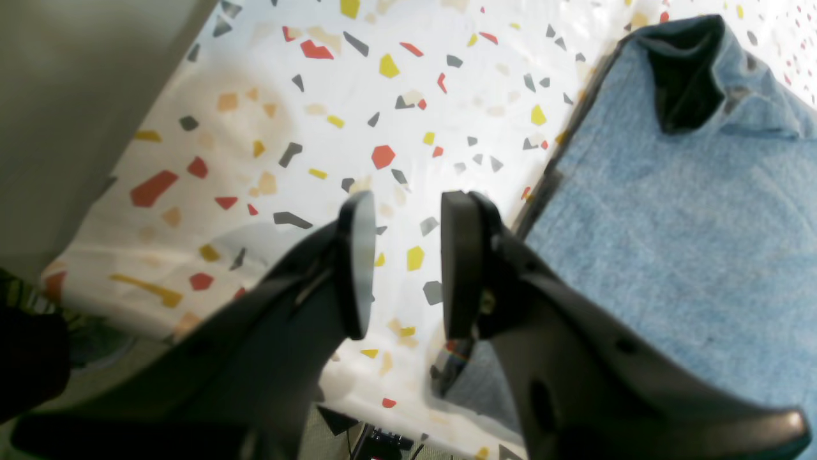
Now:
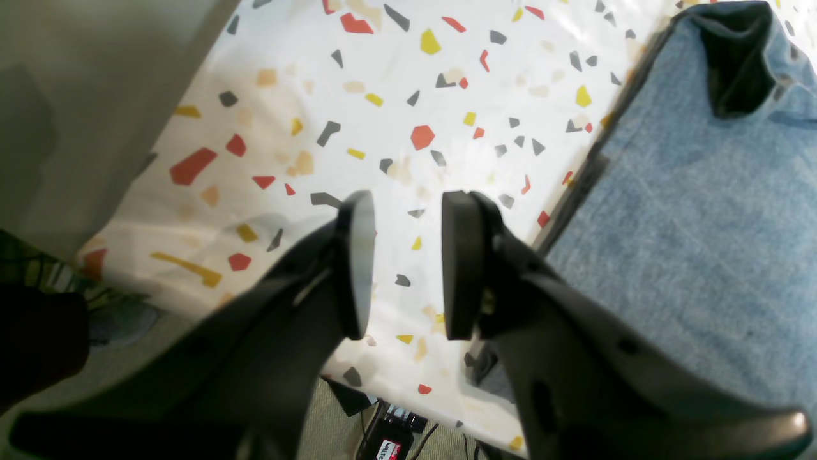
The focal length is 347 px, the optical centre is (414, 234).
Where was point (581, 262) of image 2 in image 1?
hidden
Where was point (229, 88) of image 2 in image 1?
[190, 113]
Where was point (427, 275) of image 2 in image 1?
[392, 289]
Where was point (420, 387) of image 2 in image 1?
[384, 401]
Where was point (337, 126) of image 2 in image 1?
[299, 148]
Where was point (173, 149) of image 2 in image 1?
[134, 172]
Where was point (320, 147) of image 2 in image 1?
[282, 168]
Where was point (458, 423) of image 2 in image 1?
[423, 435]
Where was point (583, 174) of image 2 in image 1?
[540, 189]
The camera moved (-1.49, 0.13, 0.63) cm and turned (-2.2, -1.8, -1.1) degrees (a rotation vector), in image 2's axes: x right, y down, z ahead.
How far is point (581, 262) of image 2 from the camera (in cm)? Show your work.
Same point in image 1: hidden, so can't triangulate
Estimated depth ≈ 20.0 cm
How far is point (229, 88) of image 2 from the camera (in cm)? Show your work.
Same point in image 1: (190, 113)
Lens distortion: small
Corrected for the turn = (190, 113) rotated by (2.2, 1.8, 1.1) degrees = (205, 96)
Parallax in x = 205 - 229 = -24 px
Pixels from centre = 205 - 414 = -209 px
Depth = (focal length · move right - pixels from centre · move ahead) / parallax = (347 · (-1.49) - (-209) · 0.63) / (-24) = (-517.03 - (-131.67)) / (-24) = -385.36 / (-24) = 16.1 cm
